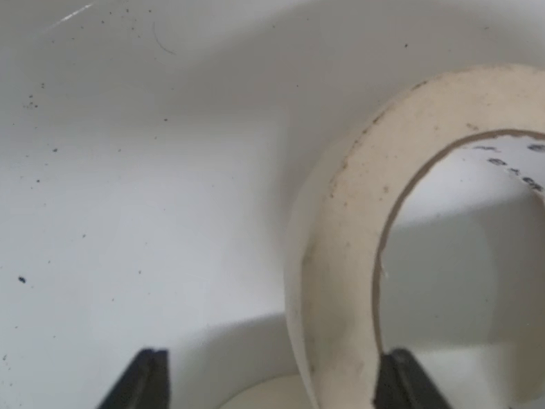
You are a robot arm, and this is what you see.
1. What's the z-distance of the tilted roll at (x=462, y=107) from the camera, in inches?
Close to 4.5 inches.
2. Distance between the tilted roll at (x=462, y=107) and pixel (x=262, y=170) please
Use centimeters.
Around 7.3 centimeters.
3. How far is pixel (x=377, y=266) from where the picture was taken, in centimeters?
About 11.7 centimeters.
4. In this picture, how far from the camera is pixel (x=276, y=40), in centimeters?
Approximately 15.2 centimeters.
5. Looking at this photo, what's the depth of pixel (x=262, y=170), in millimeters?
The depth is 165 millimeters.
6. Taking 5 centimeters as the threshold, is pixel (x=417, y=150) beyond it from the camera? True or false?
true
